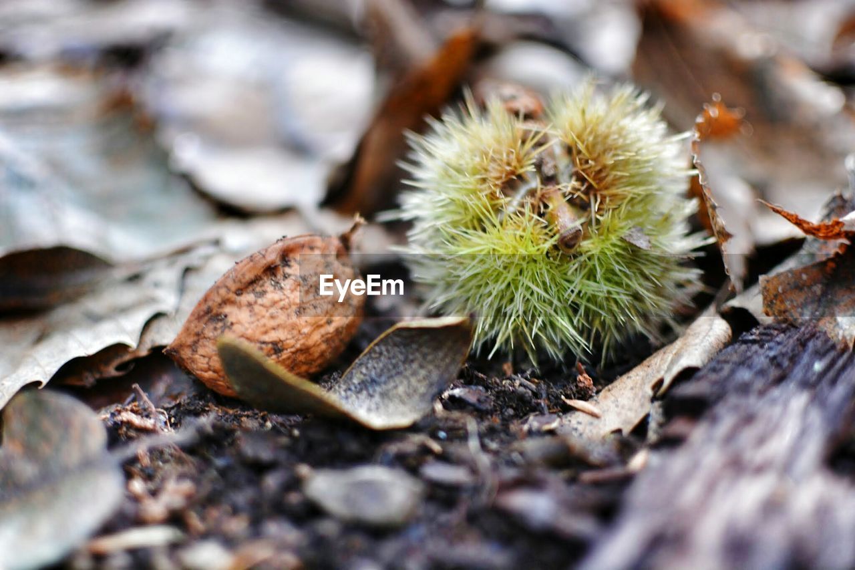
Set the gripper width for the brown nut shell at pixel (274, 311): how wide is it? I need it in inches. 1.0
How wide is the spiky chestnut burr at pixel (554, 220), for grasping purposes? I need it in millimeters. 59
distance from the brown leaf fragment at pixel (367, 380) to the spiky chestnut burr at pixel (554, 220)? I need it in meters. 0.047
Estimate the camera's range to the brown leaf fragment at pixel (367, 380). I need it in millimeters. 171
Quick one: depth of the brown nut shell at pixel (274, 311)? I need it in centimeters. 17.9
